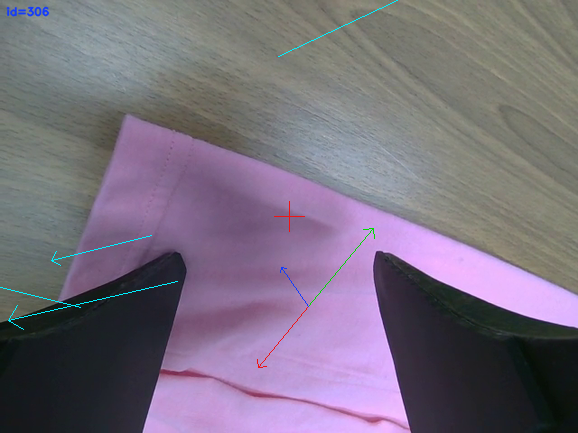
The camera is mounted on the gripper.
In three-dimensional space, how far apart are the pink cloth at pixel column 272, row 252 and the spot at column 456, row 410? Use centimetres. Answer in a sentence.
It comes to 10 cm.
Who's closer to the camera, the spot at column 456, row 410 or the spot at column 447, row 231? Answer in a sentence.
The spot at column 456, row 410 is closest.
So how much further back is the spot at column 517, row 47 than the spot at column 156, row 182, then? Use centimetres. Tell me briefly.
4 cm farther.
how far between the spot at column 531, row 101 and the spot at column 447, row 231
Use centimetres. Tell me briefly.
Looks like 8 cm.
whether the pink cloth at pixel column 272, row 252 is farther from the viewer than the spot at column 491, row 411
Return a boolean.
true
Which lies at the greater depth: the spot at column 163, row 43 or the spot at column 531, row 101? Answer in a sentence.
That's the spot at column 531, row 101.
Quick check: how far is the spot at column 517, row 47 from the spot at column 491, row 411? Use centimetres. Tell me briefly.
Approximately 18 cm.
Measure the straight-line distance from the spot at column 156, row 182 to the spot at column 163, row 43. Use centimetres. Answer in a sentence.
I'd say 5 cm.
